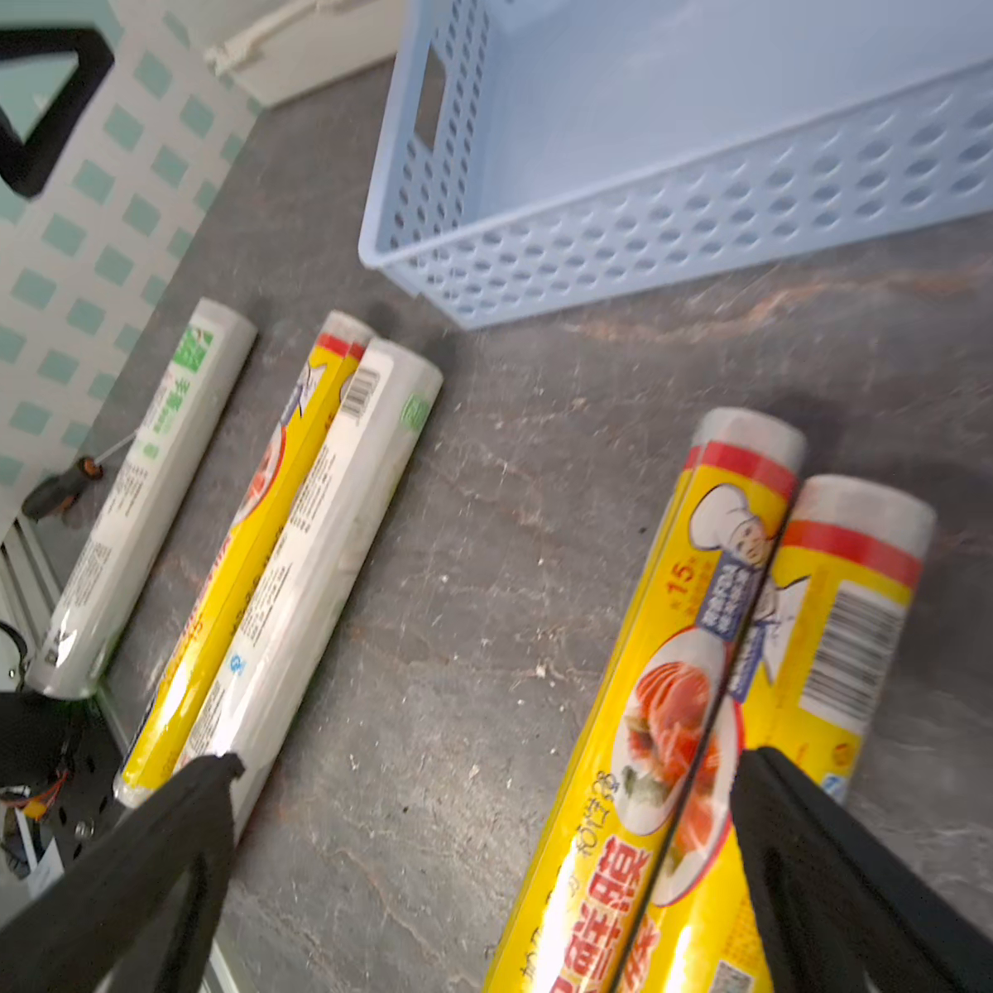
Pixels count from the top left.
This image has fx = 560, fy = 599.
Q1. What is the distance between the camera and the light blue basket at pixel 648,142? Tell me briefly.
A1. 32.1 cm.

Q2. Say whether the white roll at pixel 107,581 is less than 30 cm from the pincer tips. Answer yes or no.
A2. no

Q3. Is the light blue basket at pixel 648,142 on the left or right of the gripper as seen in the photo? Tell me briefly.
A3. Right, I think.

Q4. From the wrist camera's point of view, how high or low is the light blue basket at pixel 648,142 relative to the gripper's aim? Tell me briefly.
A4. Should be 10.8 cm up.

